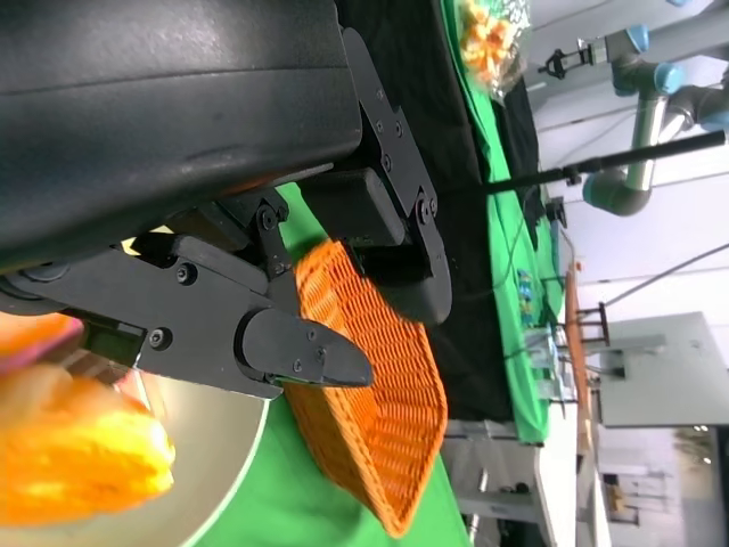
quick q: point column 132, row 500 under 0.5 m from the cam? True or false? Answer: True
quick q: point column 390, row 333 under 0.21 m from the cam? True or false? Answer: False
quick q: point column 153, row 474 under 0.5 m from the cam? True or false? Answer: True
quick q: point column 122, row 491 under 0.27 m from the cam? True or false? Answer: True
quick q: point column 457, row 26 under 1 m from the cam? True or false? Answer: True
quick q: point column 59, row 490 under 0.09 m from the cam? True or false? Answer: False
